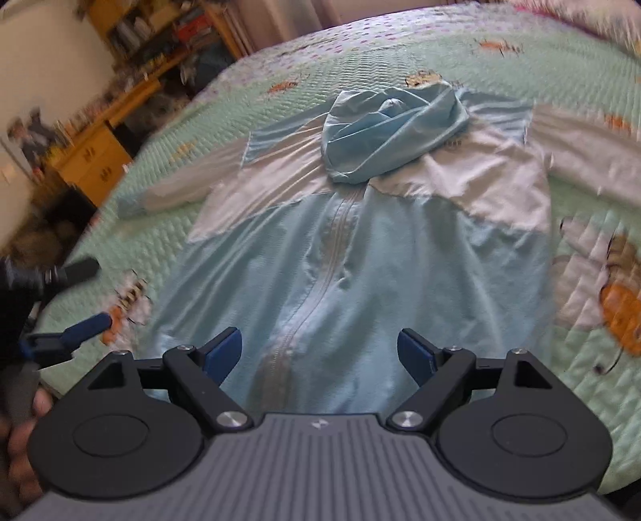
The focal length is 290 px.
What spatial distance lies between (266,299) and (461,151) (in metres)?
0.270

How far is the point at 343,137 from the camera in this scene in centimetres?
36.6

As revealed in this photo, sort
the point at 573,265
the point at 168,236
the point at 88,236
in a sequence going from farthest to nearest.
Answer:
the point at 88,236, the point at 168,236, the point at 573,265

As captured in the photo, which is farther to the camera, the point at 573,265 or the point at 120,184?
the point at 120,184

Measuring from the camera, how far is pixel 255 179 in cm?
42.9

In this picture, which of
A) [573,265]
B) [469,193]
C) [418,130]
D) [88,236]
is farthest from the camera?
[88,236]

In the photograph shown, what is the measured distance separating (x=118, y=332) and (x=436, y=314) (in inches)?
15.74

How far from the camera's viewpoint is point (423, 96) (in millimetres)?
393

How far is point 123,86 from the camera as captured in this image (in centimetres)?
156.8

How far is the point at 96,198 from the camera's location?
3.879ft

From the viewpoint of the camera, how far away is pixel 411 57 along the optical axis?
1.855ft

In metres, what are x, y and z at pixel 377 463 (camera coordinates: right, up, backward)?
(0.010, -0.037, -0.045)

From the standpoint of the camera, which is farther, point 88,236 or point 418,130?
point 88,236

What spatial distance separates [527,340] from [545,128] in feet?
0.979

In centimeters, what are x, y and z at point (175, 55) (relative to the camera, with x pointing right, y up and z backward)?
(-111.9, 158.6, -168.3)

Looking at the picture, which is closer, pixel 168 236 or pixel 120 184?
pixel 168 236

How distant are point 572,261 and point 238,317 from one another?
1.004ft

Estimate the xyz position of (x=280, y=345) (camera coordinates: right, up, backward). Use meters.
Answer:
(-0.032, -0.064, -0.226)

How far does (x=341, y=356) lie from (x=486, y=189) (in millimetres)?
209

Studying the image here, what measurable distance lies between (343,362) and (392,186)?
190mm

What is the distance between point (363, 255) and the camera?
267mm

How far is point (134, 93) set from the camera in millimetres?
1361

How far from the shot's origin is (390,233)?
271mm
